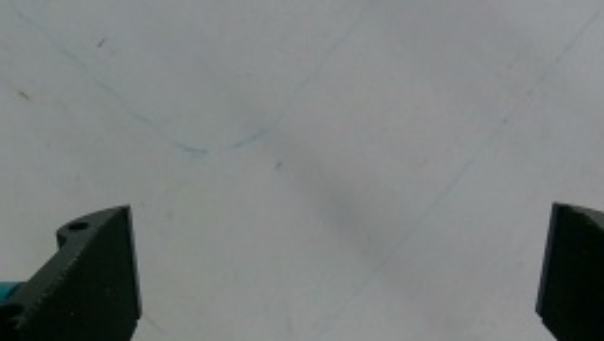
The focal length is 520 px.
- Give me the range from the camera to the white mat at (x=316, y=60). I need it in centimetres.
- It's about 21.5 centimetres away.
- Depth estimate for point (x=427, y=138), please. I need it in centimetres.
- I'd say 21.5 centimetres.
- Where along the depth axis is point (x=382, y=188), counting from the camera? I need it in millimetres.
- Depth: 215 millimetres.
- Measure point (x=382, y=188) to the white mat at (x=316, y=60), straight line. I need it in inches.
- roughly 2.3 inches
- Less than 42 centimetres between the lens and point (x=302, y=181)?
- Yes
